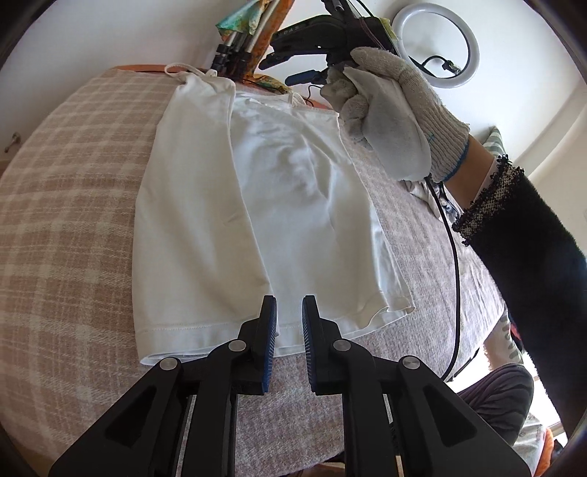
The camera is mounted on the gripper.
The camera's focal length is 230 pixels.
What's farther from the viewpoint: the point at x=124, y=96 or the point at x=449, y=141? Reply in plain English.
Of the point at x=124, y=96 and the point at x=449, y=141, the more remote from the camera is the point at x=124, y=96.

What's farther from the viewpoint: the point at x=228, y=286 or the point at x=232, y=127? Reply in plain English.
Of the point at x=228, y=286 and the point at x=232, y=127, the more remote from the camera is the point at x=232, y=127.

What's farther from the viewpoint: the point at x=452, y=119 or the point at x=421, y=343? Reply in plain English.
Of the point at x=452, y=119 and the point at x=421, y=343, the more remote from the camera is the point at x=421, y=343.

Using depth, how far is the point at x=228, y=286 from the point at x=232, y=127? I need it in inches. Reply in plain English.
The distance separating the point at x=228, y=286 and the point at x=232, y=127 is roughly 8.2 inches.

